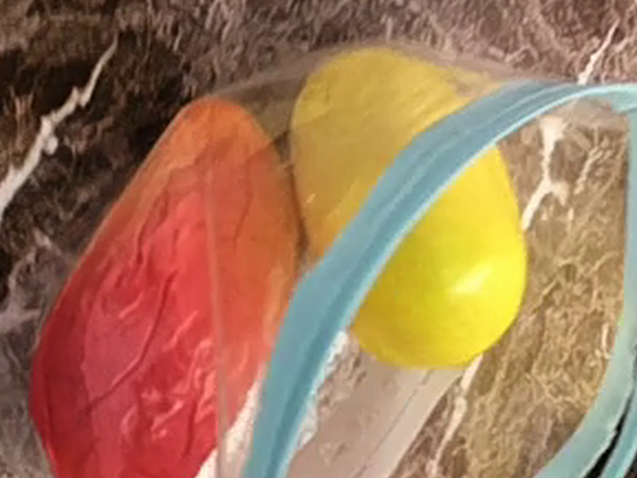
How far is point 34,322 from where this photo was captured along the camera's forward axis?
0.189m

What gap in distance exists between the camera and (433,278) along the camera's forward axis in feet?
0.510

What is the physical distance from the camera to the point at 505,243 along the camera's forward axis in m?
0.160

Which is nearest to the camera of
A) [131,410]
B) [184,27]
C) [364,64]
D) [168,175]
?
[131,410]

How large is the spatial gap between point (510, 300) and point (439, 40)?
15.7 cm

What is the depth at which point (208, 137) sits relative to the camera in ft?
0.619

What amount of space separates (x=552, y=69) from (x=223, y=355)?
237mm

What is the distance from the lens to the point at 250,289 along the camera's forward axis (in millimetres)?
164

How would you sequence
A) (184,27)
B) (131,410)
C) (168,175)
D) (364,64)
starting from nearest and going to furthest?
(131,410)
(168,175)
(364,64)
(184,27)

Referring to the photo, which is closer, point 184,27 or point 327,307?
point 327,307

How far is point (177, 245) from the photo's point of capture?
0.536ft

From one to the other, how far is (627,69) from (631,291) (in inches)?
9.79

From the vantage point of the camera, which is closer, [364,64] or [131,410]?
[131,410]

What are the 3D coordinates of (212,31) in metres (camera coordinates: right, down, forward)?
(-0.033, -0.066, 0.233)

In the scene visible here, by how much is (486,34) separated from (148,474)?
0.762ft

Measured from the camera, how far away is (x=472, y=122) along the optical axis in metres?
0.119

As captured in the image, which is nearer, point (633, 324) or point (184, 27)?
point (633, 324)

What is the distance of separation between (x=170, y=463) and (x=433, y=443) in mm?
127

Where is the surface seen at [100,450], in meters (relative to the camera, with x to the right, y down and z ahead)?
(-0.046, 0.045, 0.151)

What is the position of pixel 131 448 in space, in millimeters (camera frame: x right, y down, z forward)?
(-39, 44, 151)

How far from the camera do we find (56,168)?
0.198 metres

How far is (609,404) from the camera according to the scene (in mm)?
159
